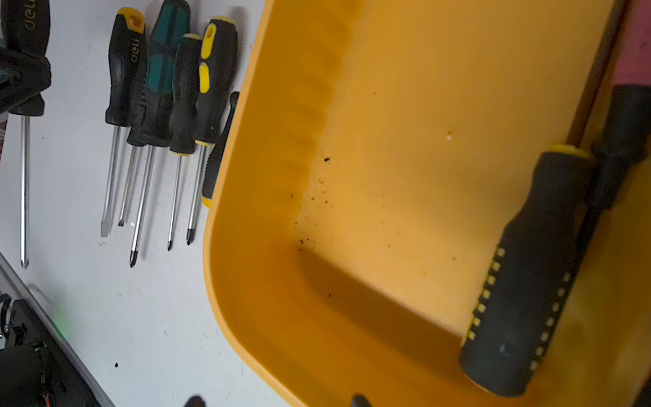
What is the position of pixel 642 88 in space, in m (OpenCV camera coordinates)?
(0.108, -0.037, 0.150)

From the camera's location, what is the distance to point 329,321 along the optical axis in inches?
8.09

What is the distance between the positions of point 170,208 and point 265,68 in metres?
0.17

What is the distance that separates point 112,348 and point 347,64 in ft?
1.01

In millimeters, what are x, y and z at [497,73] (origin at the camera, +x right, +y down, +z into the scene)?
(76, -55, 187)

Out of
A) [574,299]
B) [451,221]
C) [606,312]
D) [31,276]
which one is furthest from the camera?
[31,276]

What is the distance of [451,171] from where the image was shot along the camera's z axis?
194 millimetres

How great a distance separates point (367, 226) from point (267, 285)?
0.06m

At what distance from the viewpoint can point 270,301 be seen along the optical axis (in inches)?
7.65

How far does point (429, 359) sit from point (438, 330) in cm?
1.3

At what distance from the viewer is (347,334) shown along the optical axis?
19.9 cm

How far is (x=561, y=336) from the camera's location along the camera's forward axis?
163 mm

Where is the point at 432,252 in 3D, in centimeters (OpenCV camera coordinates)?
(5.0, 2.2, 19.6)

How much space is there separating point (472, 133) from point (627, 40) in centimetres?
5.9

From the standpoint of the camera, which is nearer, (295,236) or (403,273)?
(403,273)

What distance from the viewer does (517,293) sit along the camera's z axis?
15.6 centimetres

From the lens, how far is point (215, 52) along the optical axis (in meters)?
0.25

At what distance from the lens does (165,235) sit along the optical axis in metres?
0.30

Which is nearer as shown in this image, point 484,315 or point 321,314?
point 484,315

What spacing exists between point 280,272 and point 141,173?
0.605 feet

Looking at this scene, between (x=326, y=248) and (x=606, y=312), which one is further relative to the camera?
(x=326, y=248)

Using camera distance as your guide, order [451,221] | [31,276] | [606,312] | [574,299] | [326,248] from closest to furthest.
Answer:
[606,312]
[574,299]
[451,221]
[326,248]
[31,276]

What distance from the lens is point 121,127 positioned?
13.15 inches
